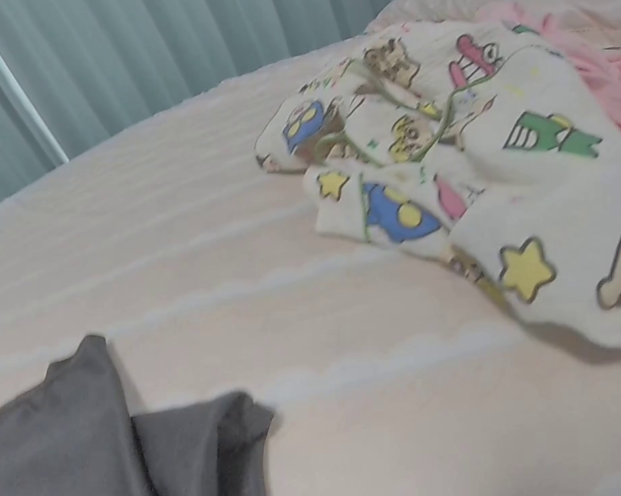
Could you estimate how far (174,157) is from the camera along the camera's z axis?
0.525 meters

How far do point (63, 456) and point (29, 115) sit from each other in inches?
68.17

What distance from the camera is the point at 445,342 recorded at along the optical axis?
0.153 m

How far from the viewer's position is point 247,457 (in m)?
0.119

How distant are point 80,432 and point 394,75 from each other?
1.067ft

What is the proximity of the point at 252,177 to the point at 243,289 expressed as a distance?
17.0 centimetres

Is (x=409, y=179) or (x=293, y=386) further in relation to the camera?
(x=409, y=179)

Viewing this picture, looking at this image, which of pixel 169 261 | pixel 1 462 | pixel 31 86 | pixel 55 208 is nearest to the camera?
pixel 1 462

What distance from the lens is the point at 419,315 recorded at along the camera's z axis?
0.554ft

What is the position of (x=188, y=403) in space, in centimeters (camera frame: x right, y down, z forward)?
(-5.6, 7.3, 14.8)

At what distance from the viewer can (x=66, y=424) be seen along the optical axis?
13.1 centimetres

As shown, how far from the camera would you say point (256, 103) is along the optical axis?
2.114ft

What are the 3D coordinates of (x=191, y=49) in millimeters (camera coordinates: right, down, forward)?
(-405, -805, 1304)

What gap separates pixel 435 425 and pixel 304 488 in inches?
2.16

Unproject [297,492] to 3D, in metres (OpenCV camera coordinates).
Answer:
(0.001, 0.087, 0.109)

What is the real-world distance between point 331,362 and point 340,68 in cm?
27.3

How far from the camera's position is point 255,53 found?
137.0 cm

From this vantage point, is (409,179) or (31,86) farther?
(31,86)

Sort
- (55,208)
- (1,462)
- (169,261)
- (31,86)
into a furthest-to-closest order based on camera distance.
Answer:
(31,86), (55,208), (169,261), (1,462)

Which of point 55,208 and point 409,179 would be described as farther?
point 55,208

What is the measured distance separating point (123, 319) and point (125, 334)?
0.058 ft

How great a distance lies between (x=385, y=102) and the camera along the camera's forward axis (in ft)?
0.895

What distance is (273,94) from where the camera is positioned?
0.669m
